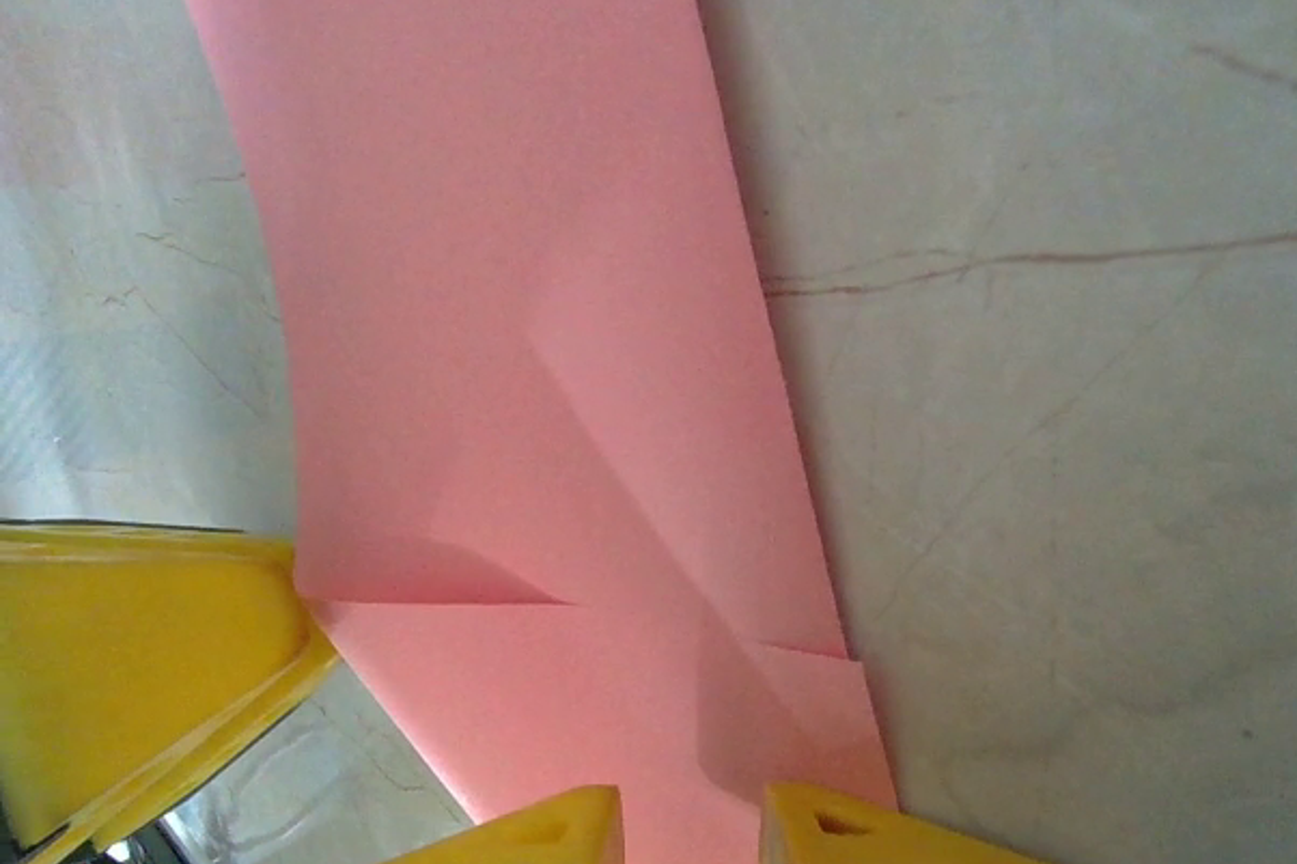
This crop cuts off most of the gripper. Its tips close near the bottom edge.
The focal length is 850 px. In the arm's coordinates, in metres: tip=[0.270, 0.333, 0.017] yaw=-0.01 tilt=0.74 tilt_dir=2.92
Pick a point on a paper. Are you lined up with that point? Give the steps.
Paper: pixel (552, 475)
Going straight down, the gripper lands at: (726, 805)
Error right in the image ≈ -0.025 m
Error up in the image ≈ 0.036 m
Image right, in the arm's axes = (cos(yaw), sin(yaw)) = (cos(-0.01), sin(-0.01)) = (1.000, -0.010)
Image up, in the arm's axes = (-sin(yaw), cos(yaw)) = (0.010, 1.000)
Move = error right * image right + error up * image up = -0.025 * (1.000, -0.010) + 0.036 * (0.010, 1.000) = (-0.025, 0.036) m
Goal = tip + move = (0.270, 0.333) + (-0.025, 0.036) = (0.245, 0.369) m
Length of the move = sqrt((-0.025)^2 + 0.036^2) = 0.044 m
Lined up (within 0.02 m)? 0.044 >= 0.02, so no
